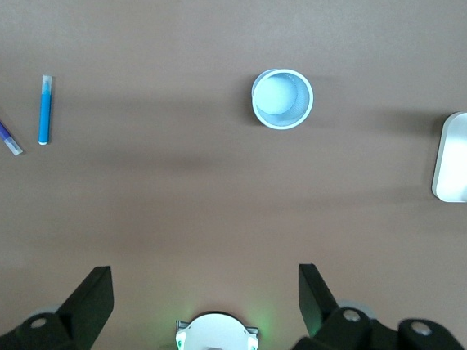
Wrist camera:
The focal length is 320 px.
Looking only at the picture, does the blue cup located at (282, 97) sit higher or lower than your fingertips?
The blue cup located at (282, 97) is higher in the picture.

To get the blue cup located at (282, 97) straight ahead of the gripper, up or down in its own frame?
Shift up.

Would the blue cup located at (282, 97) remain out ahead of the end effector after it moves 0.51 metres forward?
No.

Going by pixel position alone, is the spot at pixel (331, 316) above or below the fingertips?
In the shot, the spot at pixel (331, 316) is below the fingertips.

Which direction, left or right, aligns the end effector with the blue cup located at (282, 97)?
Hmm, right.

